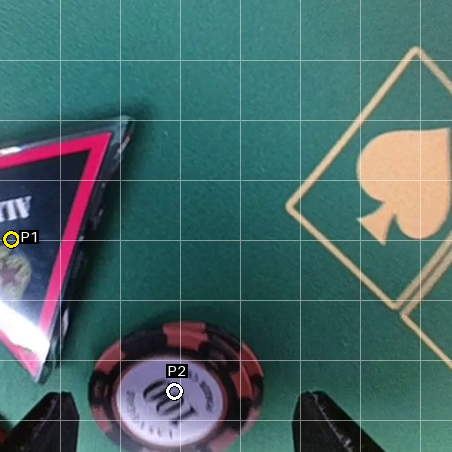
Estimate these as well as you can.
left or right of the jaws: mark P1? left
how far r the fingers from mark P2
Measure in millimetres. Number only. 8
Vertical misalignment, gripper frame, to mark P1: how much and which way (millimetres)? up: 41
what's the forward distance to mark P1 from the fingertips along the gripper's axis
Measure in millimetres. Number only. 16
